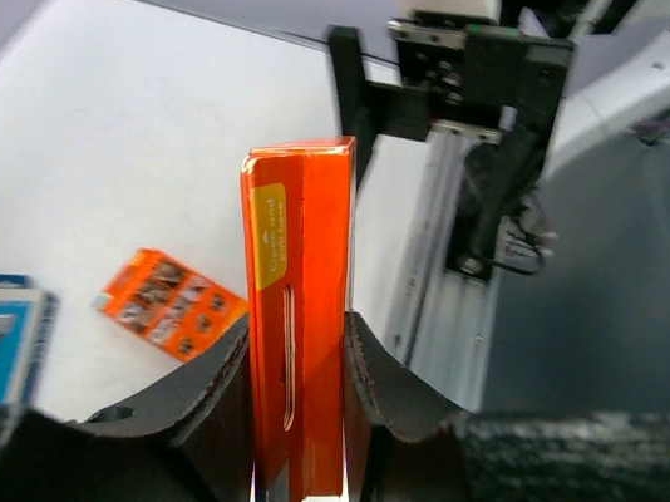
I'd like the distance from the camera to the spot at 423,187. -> Around 72.8 centimetres
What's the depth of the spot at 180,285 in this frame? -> Around 59.4 centimetres
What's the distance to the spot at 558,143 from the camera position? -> Around 53.3 centimetres
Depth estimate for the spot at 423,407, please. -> Around 7.7 centimetres
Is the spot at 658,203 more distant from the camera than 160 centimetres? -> No
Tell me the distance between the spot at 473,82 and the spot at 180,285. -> Around 42.4 centimetres
